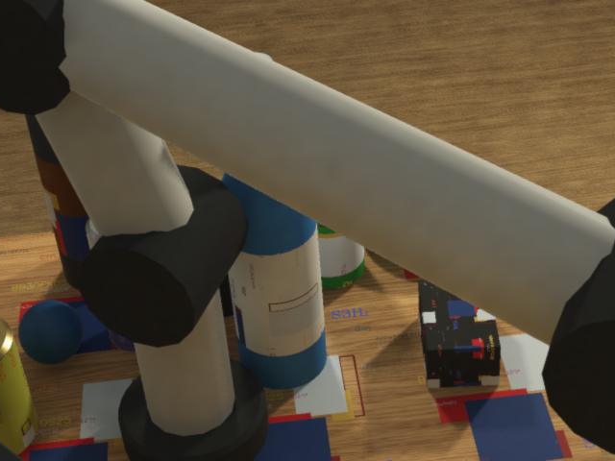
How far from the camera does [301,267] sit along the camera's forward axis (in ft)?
3.224

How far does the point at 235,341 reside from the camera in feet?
3.633

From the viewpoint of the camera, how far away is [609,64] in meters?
2.617

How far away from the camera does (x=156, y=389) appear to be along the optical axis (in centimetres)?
95.1

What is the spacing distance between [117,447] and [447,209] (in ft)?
1.607

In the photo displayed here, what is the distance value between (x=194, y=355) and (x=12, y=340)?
0.509 feet

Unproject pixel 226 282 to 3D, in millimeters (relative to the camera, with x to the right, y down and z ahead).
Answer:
(-72, 47, 1103)

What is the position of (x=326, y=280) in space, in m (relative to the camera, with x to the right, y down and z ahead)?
(0.017, 0.046, 1.140)

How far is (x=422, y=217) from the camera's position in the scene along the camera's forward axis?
2.080ft

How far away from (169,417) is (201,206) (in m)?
0.186

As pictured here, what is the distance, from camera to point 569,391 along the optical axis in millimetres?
590

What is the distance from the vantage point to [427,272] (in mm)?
647

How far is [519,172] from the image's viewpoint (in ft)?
7.695

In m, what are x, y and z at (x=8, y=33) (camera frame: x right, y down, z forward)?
(-0.184, -0.121, 0.756)

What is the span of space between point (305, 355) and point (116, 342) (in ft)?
0.584

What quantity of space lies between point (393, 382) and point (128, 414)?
8.91 inches

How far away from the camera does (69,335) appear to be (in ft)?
3.512
